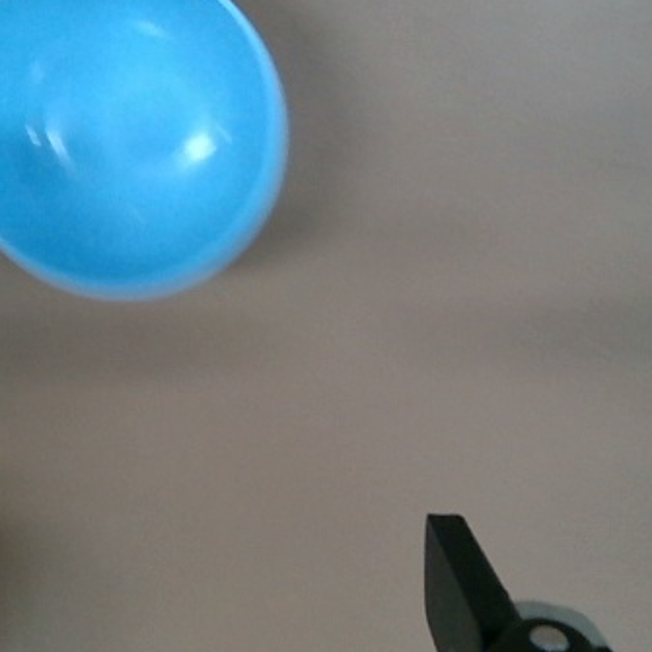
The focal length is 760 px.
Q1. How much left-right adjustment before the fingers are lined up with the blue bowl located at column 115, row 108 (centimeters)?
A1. 5.4 centimeters left

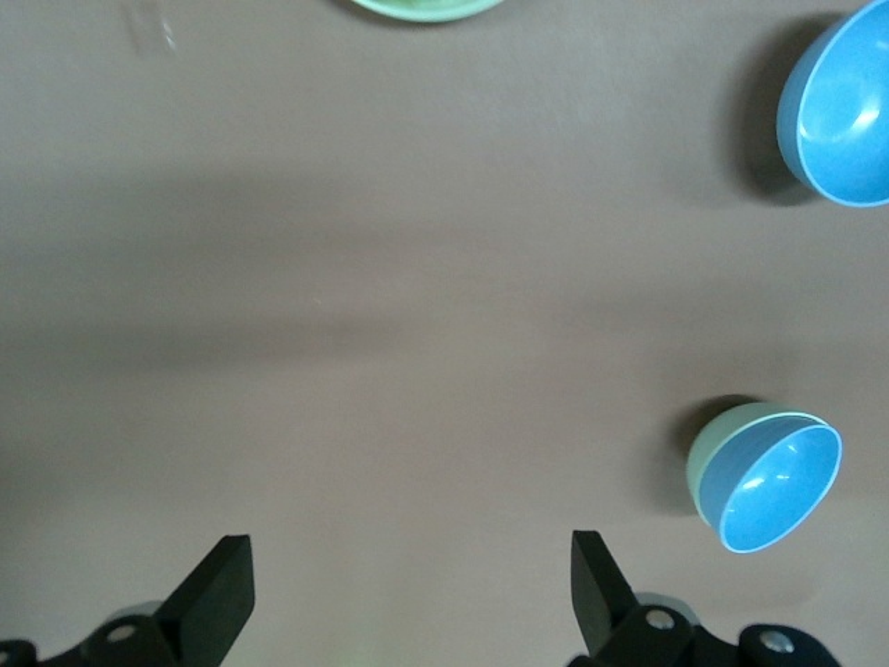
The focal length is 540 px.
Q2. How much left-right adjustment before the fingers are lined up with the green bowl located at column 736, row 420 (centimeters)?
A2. 26.2 centimeters right

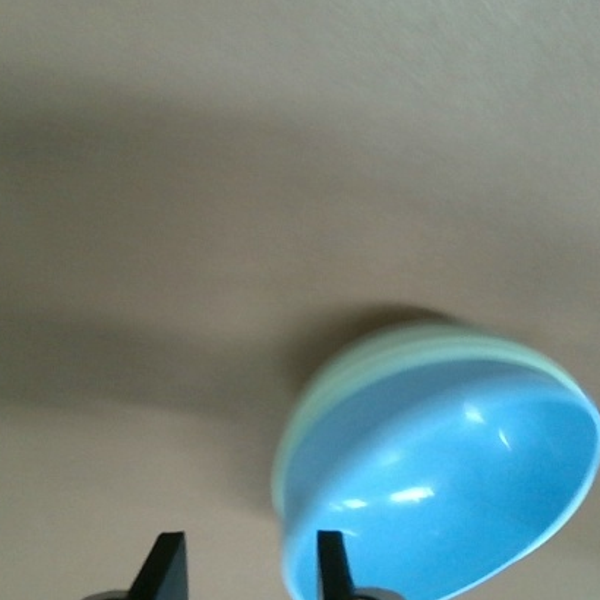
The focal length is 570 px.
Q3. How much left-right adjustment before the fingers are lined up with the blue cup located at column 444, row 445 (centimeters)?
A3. 8.4 centimeters right

